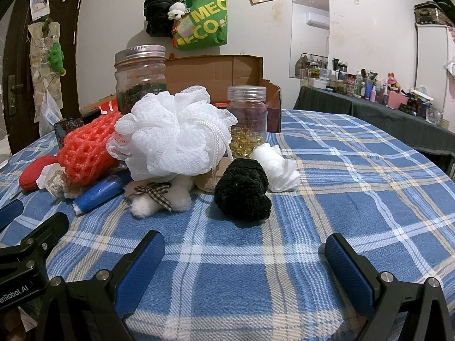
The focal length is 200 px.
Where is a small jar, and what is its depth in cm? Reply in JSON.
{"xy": [139, 66], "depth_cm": 14.4}
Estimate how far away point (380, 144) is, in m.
0.283
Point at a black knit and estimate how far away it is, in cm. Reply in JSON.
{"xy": [239, 193], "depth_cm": 11.7}
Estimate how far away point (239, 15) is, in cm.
97.7
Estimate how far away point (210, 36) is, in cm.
90.8
